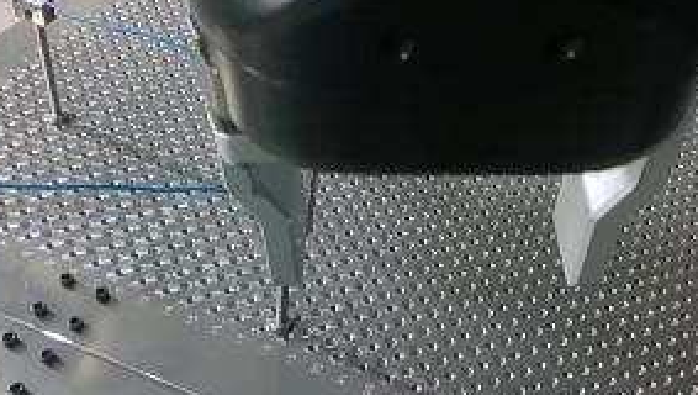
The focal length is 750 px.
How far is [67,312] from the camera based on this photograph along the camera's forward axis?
0.546m

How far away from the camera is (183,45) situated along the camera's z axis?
0.804m

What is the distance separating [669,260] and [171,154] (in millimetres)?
452

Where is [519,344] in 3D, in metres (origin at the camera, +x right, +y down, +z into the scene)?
(0.130, 0.112, 0.566)

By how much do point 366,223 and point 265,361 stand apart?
16.4cm

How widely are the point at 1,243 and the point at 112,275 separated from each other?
0.091m

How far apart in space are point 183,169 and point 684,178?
483 mm

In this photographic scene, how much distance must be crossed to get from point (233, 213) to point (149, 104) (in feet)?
0.549

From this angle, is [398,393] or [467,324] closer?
[398,393]

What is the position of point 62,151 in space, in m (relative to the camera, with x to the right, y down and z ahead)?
(-0.250, -0.040, 0.670)

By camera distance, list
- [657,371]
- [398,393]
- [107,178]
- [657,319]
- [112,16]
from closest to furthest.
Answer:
[398,393]
[657,371]
[657,319]
[107,178]
[112,16]

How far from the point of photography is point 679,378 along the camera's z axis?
55.7 cm

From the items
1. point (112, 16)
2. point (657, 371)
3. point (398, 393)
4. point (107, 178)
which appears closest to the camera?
point (398, 393)

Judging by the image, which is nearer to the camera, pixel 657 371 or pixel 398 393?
pixel 398 393

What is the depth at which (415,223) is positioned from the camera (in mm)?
651

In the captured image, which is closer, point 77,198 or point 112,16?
point 77,198

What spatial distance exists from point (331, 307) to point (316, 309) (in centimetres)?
1.2

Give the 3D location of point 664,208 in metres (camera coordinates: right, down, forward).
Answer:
(0.298, 0.010, 0.700)

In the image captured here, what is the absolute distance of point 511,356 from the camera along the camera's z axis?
1.826 feet

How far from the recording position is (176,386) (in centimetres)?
51.2

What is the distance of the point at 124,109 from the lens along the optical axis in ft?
2.364

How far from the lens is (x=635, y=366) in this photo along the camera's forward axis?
0.561 m

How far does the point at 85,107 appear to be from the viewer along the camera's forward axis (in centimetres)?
71.6
